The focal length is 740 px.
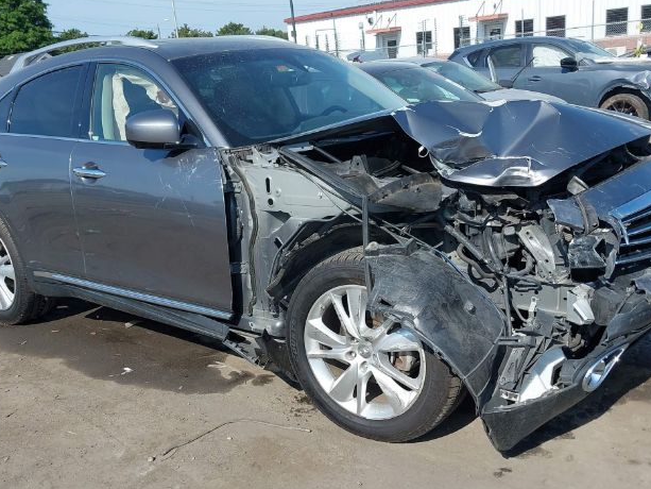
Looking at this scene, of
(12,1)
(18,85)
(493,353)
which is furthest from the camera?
(12,1)

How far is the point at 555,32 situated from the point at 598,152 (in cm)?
3245

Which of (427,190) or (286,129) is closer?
(427,190)

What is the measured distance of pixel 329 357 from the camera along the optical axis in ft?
11.5

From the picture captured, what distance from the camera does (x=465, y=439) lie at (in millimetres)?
3467

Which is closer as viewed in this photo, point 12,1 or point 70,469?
point 70,469

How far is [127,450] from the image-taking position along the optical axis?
3.61 m

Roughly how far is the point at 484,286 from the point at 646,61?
1065 centimetres

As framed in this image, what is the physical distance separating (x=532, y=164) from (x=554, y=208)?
0.22m

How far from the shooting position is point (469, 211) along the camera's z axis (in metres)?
3.30

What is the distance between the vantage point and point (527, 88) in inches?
492

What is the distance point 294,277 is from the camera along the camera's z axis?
12.0 ft

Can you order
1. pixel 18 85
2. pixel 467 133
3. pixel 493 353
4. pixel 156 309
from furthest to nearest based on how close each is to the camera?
pixel 18 85
pixel 156 309
pixel 467 133
pixel 493 353

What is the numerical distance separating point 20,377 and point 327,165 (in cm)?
247

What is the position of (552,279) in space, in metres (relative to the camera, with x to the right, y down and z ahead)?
(0.94, 0.14, 3.05)

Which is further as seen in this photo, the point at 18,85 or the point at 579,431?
the point at 18,85

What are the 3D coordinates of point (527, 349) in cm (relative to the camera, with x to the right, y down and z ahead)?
(83, 43, 302)

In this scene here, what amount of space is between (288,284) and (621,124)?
1.81 meters

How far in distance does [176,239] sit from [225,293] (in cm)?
42

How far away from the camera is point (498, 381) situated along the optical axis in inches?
119

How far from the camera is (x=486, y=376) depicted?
9.75 feet

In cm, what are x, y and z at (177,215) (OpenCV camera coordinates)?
(-79, -16, 394)

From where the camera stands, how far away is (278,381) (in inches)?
167
